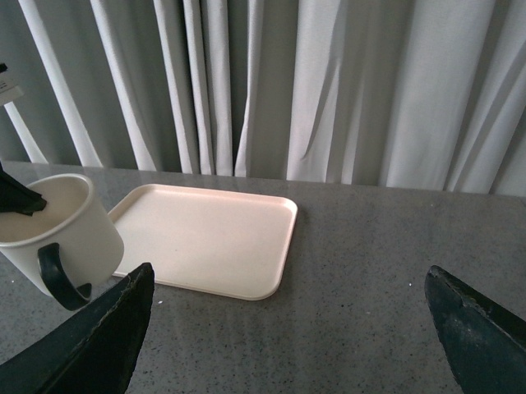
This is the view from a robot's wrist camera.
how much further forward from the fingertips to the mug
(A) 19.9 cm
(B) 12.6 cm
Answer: B
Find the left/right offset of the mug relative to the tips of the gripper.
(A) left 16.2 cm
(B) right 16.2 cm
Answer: A
